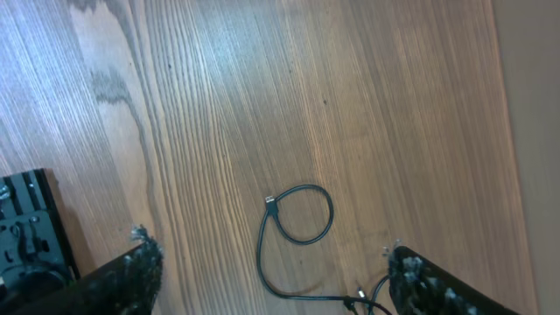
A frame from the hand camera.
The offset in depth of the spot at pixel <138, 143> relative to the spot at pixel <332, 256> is -68 mm.
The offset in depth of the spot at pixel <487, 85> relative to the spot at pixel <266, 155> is 79 mm.
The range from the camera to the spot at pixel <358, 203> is 459 mm.
